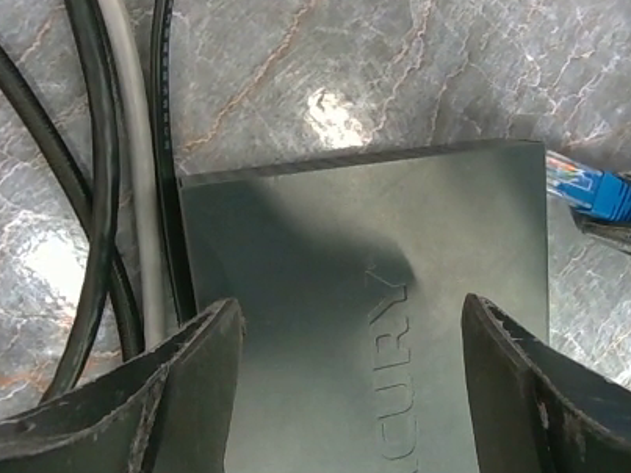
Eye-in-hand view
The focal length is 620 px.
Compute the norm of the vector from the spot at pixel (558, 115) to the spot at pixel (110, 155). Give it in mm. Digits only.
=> 135
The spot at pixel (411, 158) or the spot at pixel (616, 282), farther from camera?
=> spot at pixel (616, 282)
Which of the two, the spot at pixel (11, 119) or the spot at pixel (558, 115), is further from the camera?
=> spot at pixel (558, 115)
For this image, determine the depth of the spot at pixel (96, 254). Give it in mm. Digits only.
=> 166
